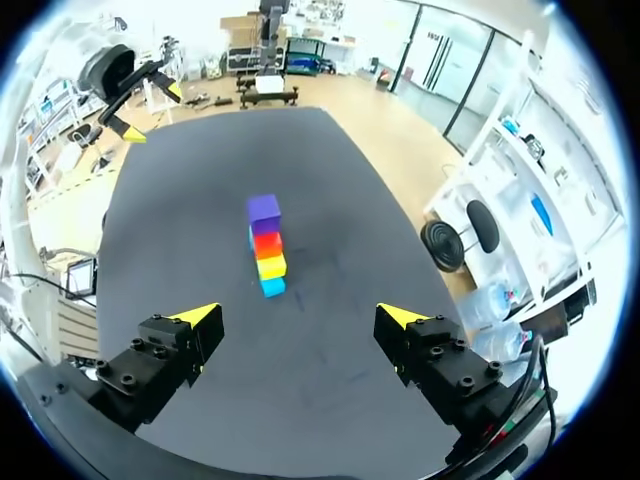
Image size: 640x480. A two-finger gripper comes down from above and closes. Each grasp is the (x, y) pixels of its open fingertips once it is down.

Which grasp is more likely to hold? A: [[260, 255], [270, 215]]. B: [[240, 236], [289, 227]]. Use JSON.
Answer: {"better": "B", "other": "finger_hits_object"}

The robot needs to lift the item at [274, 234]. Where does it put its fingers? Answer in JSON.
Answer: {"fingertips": [[242, 238], [288, 230]]}

